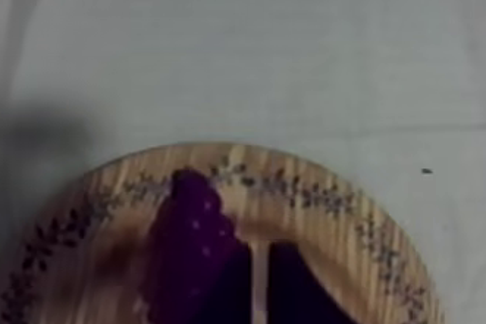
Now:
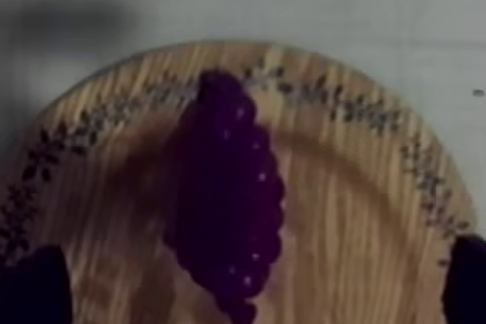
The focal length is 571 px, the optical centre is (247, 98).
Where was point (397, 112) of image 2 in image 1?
[350, 196]
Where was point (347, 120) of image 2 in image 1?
[305, 207]
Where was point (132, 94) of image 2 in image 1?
[114, 193]
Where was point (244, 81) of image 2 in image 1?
[211, 178]
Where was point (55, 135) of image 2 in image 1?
[48, 231]
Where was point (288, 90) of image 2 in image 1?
[251, 183]
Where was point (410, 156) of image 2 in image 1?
[365, 233]
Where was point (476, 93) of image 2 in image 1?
[424, 171]
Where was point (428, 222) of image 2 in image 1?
[386, 291]
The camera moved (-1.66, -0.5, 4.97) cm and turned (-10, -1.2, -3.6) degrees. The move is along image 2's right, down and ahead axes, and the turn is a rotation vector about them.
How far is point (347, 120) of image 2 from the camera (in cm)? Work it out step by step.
In image 1: (305, 207)
Lens distortion: small
Corrected for the turn = (305, 207) rotated by (10, 1.2, 3.6) degrees = (312, 110)
Shift in x = 312 − 347 = -35 px
Pixels from centre = 312 − 247 = 65 px
Depth = (focal length × move right − pixels from centre × move ahead) / shift = (571 × (-1.66) − 65 × 4.97) / (-35) = (-947.86 − 323.05) / (-35) = -1270.91 / (-35) = 36.3 cm
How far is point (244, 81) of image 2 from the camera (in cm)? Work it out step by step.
In image 1: (211, 178)
Lens distortion: small
Corrected for the turn = (211, 178) rotated by (10, 1.2, 3.6) degrees = (221, 76)
Shift in x = 221 − 244 = -23 px
Pixels from centre = 221 − 247 = -26 px
Depth = (focal length × move right − pixels from centre × move ahead) / shift = (571 × (-1.66) − (-26) × 4.97) / (-23) = (-947.86 − (-129.22)) / (-23) = -818.64 / (-23) = 35.6 cm
